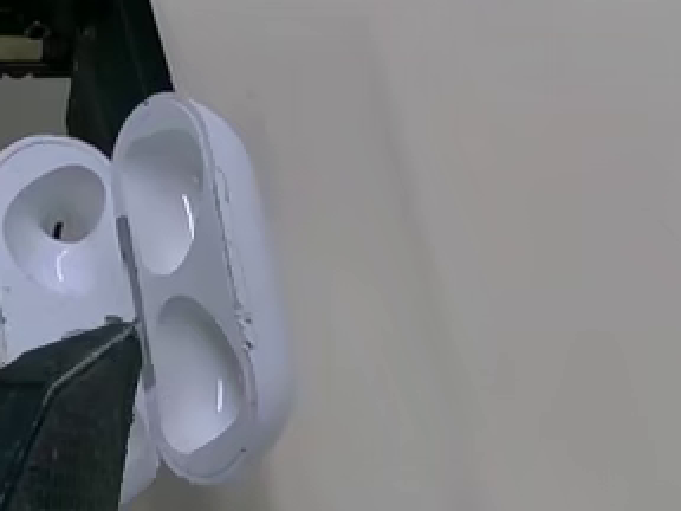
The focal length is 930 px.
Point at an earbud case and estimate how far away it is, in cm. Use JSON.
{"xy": [147, 237], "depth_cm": 13.1}
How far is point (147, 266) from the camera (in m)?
0.128
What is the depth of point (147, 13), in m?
0.167
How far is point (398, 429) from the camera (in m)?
0.244
